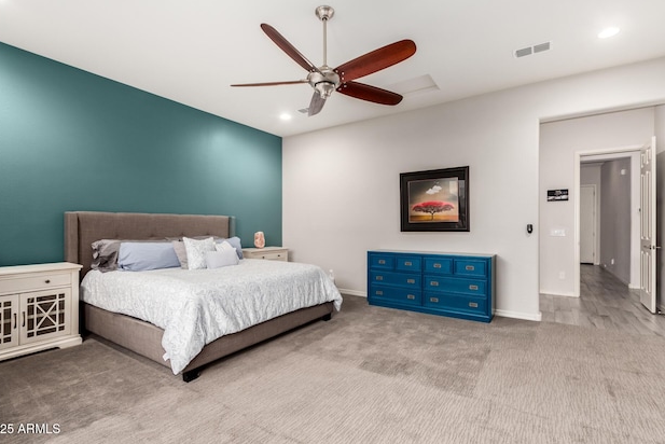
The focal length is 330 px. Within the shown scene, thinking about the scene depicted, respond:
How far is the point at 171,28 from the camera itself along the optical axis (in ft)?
9.39

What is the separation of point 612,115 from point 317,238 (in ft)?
16.4

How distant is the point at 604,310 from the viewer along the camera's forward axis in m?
4.47

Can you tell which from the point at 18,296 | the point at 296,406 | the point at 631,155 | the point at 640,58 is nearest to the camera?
the point at 296,406

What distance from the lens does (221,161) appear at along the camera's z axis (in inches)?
204

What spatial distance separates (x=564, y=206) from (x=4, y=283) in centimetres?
716

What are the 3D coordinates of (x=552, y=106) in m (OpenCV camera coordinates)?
(2.60, -1.37, 3.90)

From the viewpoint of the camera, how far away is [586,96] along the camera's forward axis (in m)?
3.71

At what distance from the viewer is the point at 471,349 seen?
312 cm

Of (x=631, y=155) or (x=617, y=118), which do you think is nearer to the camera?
(x=617, y=118)

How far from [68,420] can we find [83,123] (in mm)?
3105

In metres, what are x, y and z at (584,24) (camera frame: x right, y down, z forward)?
(2.14, -1.68, 2.79)

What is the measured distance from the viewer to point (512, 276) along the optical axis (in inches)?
165

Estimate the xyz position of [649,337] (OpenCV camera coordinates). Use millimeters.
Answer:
(3243, 1186, 3404)

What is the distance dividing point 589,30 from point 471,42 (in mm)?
959

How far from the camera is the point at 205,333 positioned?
2533mm

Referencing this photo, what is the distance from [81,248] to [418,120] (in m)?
4.61

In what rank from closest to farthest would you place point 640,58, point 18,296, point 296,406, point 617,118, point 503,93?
point 296,406
point 18,296
point 640,58
point 503,93
point 617,118

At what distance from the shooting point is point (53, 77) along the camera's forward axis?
341 centimetres

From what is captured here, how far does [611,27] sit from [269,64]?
313cm

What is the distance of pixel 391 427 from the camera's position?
1943 mm

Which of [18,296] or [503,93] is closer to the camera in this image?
[18,296]
